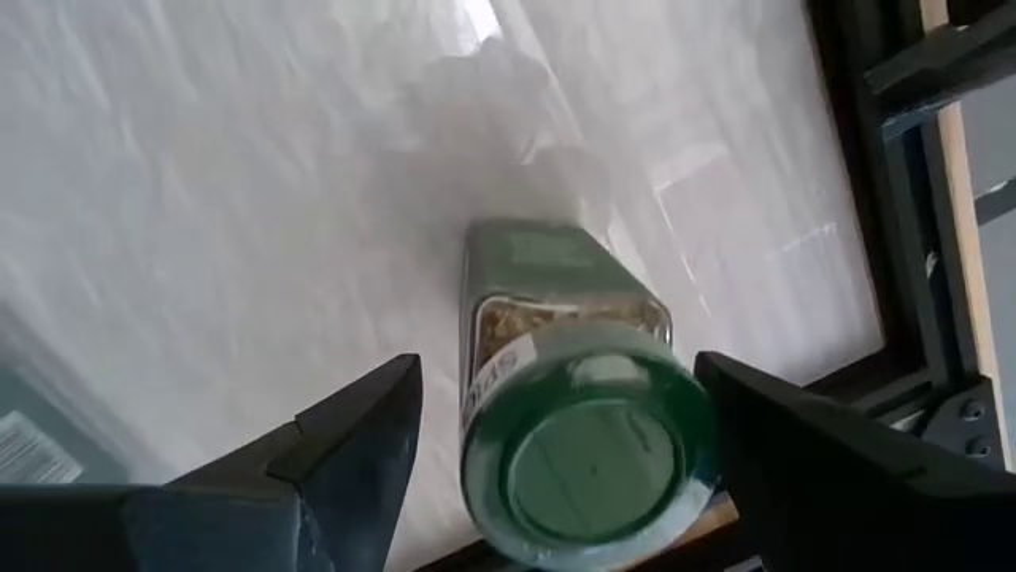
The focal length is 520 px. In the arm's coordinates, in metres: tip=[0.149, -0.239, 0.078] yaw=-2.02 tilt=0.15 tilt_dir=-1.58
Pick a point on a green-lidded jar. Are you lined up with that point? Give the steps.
Green-lidded jar: pixel (580, 429)
Spot straight below the gripper: (561, 375)
Offset right in the picture ~ -0.004 m
Offset up in the picture ~ 0.007 m (as if seen from straight overhead; perspective puts the point's pixel below the landing spot)
Picture right, in the arm's axes = (cos(yaw), sin(yaw)) = (cos(-2.02), sin(-2.02)) = (-0.434, -0.901)
Picture up, in the arm's axes = (-sin(yaw), cos(yaw)) = (0.901, -0.434)
Move = offset right * picture right + offset up * picture up = -0.004 * (-0.434, -0.901) + 0.007 * (0.901, -0.434) = (0.008, 0.001) m
Goal = tip + move = (0.149, -0.239) + (0.008, 0.001) = (0.157, -0.238) m
Distance to move = sqrt(0.008**2 + 0.001**2) = 0.008 m
Lined up (within 0.02 m)? 0.008 < 0.02, so yes
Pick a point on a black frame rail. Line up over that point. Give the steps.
Black frame rail: pixel (904, 64)
Spot straight below the gripper: (561, 375)
Offset right in the picture ~ 0.116 m
Offset up in the picture ~ 0.069 m
Picture right, in the arm's axes = (cos(yaw), sin(yaw)) = (cos(-2.02), sin(-2.02)) = (-0.434, -0.901)
Picture up, in the arm's axes = (-sin(yaw), cos(yaw)) = (0.901, -0.434)
Move = offset right * picture right + offset up * picture up = 0.116 * (-0.434, -0.901) + 0.069 * (0.901, -0.434) = (0.012, -0.134) m
Goal = tip + move = (0.149, -0.239) + (0.012, -0.134) = (0.161, -0.373) m
Distance to move = sqrt(0.012**2 + (-0.134)**2) = 0.135 m
Lined up before moving (within 0.02 m)? 0.135 >= 0.02, so no
